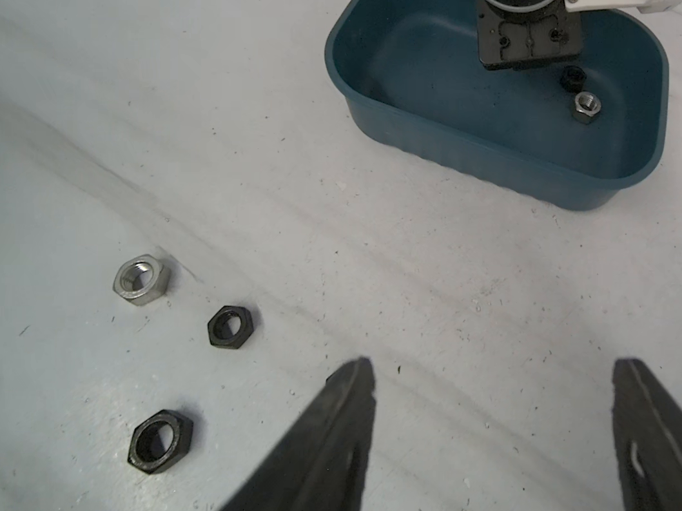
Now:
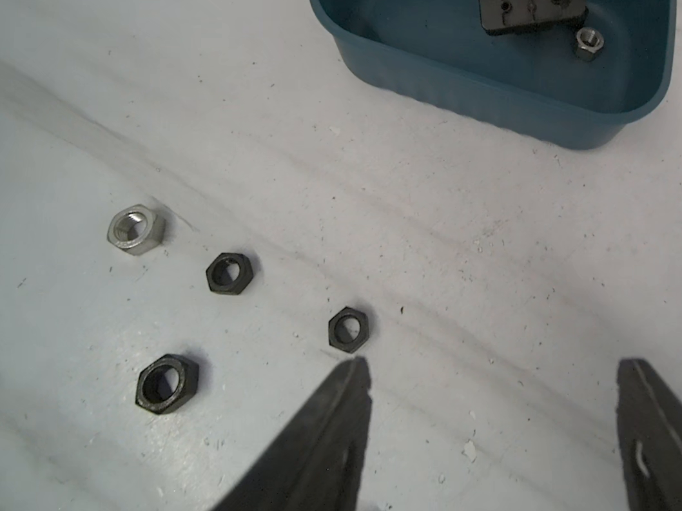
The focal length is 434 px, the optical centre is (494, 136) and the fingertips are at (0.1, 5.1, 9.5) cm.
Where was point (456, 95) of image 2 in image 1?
[458, 154]
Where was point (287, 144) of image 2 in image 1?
[294, 197]
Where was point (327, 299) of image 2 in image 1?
[325, 356]
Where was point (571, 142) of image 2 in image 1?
[569, 203]
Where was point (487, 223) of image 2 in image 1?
[485, 281]
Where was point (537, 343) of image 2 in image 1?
[533, 407]
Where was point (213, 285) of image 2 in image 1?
[213, 338]
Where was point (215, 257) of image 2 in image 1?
[217, 309]
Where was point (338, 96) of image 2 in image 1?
[345, 151]
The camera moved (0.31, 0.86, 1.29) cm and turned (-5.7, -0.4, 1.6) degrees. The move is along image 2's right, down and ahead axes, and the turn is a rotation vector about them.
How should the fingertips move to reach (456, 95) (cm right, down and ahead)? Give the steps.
In image 1: (458, 154)
Lens distortion: small, but non-square pixels can throw off triangulation
Depth by eye ≈ 29.7 cm
Right of the camera ≈ -2.6 cm
Down from the camera ≈ -2.6 cm
From the fingertips = (right, down, depth) - fingertips = (-2.6, -2.6, 29.7) - (0.1, 5.1, 9.5) = (-2.7, -7.7, 20.2) cm
Between the fingers? no
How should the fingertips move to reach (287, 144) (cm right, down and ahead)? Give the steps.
In image 1: (294, 197)
Lens distortion: small, but non-square pixels can throw off triangulation
Depth by eye ≈ 29.5 cm
Right of the camera = (x - centre x) · depth / focal length = (287 - 494) · 29.5 / 434 = -14.1 cm
Down from the camera = (y - centre y) · depth / focal length = (144 - 136) · 29.5 / 434 = 0.5 cm
From the fingertips = (right, down, depth) - fingertips = (-14.1, 0.5, 29.5) - (0.1, 5.1, 9.5) = (-14.2, -4.6, 20.0) cm
Between the fingers? no
